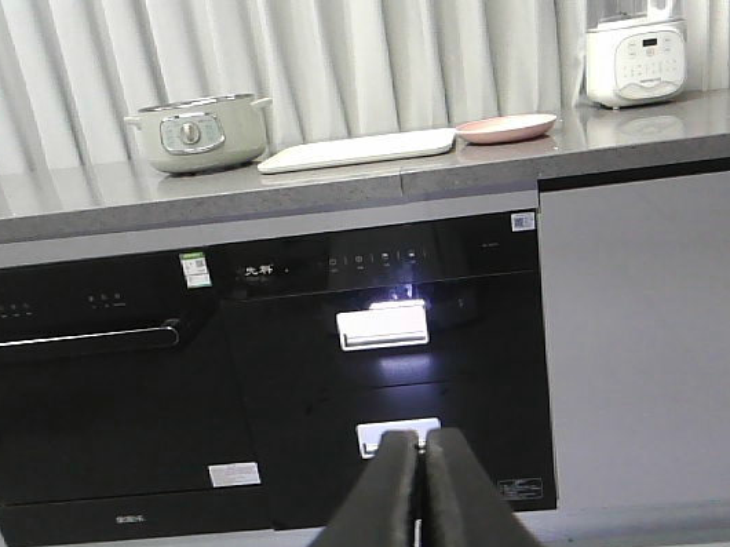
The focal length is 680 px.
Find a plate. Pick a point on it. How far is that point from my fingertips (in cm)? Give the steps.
Where the fingertips would meet: at (423, 479), depth ≈ 12.0 cm
Plate: at (513, 127), depth ≈ 138.1 cm
Forward = object depth - fingertip depth = 138.1 - 12.0 = 126.1 cm
Right of the fingertips ≈ 18.2 cm
Down from the fingertips ≈ -40.1 cm
Distance = √(forward² + right² + down²) = √(126.1² + 18.2² + (-40.1)²) = 133.6 cm
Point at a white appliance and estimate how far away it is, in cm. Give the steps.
Pixel: (635, 37)
Opposite edges: (586, 53), (685, 53)
Span in the image = 685 - 586 = 99 px
Actual span ≈ 21.1 cm
Distance = focal length × actual span / span in the image = 680 × 21.1 / 99 = 144.9 cm
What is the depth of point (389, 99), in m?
1.705
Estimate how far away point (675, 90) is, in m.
1.472
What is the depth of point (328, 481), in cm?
139.7
